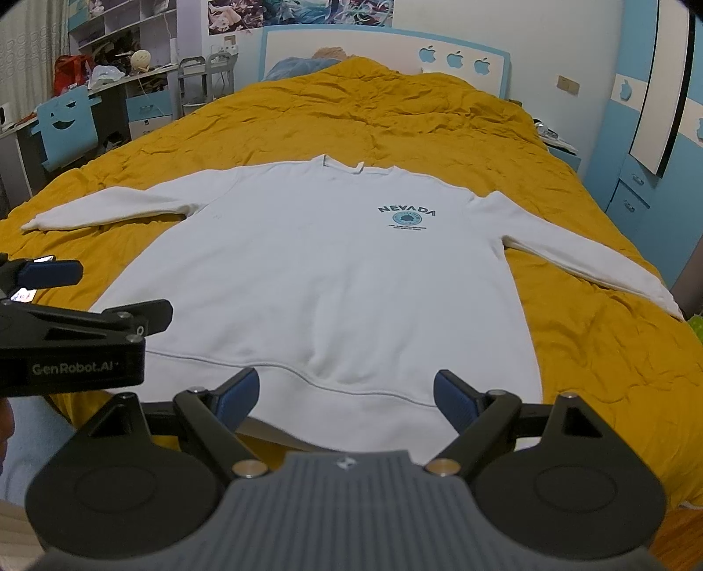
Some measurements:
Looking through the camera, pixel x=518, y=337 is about 323 mm away.
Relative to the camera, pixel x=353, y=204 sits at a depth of 577 mm.
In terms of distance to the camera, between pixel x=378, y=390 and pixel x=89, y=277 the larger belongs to pixel x=89, y=277.
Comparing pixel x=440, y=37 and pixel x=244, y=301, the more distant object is pixel x=440, y=37.
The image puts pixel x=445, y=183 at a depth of 668 mm.
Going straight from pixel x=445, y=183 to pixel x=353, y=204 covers 236 mm.
